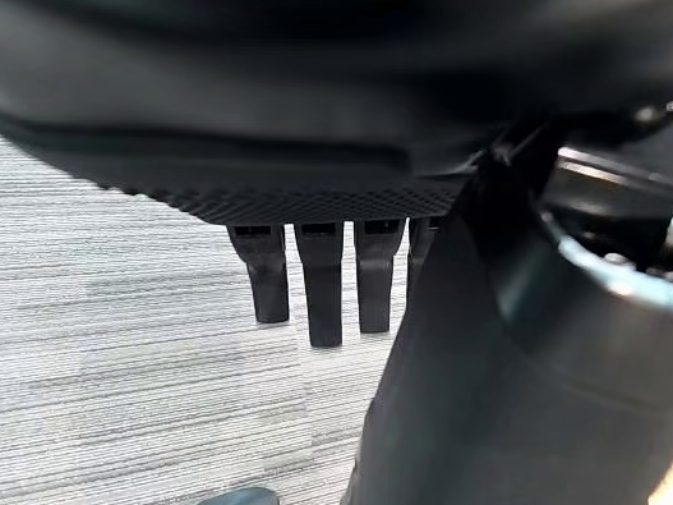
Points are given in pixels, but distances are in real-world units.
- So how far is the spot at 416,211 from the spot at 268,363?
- 56.9 centimetres.
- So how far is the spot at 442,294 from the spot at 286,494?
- 60.5 centimetres.
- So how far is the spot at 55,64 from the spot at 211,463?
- 61.5 centimetres.
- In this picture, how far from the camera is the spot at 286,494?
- 55.7 centimetres.
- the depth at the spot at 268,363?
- 61.5 centimetres.
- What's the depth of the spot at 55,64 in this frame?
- 5.0 centimetres.
